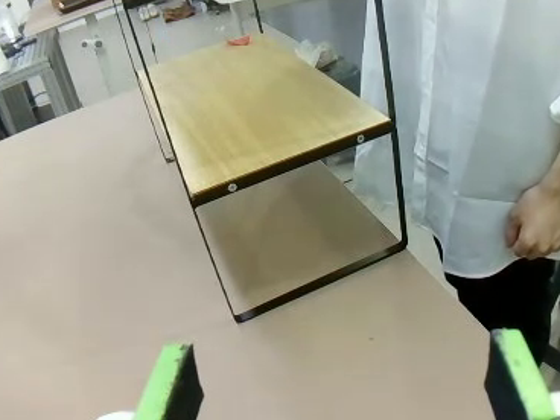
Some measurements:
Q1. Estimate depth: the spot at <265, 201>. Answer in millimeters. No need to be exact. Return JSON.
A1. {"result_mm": 735}

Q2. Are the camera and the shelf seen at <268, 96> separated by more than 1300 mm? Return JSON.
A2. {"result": false}

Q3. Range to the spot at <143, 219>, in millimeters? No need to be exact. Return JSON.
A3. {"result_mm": 754}

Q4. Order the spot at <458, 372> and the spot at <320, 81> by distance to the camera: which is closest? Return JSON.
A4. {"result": "spot at <458, 372>"}

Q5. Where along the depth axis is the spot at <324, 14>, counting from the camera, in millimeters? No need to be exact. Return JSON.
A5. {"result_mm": 4007}

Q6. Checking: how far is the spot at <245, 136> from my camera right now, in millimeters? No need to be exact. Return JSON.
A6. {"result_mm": 543}

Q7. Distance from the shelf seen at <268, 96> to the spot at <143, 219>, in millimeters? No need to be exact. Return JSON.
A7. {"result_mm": 269}

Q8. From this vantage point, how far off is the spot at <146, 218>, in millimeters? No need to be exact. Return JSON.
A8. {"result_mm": 757}

